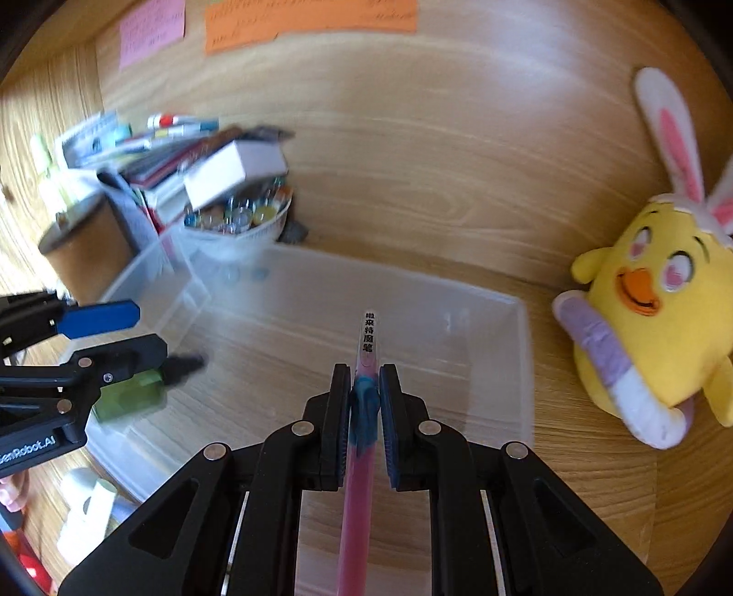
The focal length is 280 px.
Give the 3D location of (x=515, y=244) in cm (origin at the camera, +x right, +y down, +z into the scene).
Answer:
(14.8, -5.8, 23.8)

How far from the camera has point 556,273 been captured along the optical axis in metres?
0.241

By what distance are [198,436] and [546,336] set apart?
0.954 ft

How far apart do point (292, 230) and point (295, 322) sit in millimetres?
116

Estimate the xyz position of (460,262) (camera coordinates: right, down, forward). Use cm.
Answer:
(10.1, -4.3, 27.3)

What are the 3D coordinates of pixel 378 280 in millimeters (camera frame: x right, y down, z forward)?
(10, -14, 160)

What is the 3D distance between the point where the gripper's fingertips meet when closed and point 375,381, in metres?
0.021

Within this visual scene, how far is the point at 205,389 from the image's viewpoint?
17.8 cm

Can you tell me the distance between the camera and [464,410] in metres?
0.175

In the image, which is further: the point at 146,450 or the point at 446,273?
the point at 446,273

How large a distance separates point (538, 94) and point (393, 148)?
0.439ft

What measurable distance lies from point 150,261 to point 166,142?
10.5 centimetres

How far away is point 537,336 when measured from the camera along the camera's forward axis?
0.710 ft

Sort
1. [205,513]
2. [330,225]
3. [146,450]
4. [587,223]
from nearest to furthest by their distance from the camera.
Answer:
1. [205,513]
2. [146,450]
3. [587,223]
4. [330,225]

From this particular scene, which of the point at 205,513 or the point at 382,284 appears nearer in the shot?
the point at 205,513

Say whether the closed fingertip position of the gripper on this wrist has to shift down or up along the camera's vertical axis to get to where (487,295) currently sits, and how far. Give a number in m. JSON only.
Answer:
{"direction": "up", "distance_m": 0.041}

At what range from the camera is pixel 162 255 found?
0.177 metres

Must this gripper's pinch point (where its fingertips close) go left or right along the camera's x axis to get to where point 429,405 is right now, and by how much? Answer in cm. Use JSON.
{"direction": "right", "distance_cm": 4.5}

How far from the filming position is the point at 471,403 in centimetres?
17.7

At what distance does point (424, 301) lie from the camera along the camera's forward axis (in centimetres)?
16.3

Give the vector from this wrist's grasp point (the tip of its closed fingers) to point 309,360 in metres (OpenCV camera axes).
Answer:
(-0.038, 0.003, 0.069)

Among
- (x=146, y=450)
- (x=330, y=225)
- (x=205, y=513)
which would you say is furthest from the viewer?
(x=330, y=225)

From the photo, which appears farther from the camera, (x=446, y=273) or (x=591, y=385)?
(x=446, y=273)

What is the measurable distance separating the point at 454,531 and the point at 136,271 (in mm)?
222

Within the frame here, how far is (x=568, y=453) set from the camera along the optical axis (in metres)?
0.146

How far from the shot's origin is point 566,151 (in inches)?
6.25

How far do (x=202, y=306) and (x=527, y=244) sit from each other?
12.05 inches
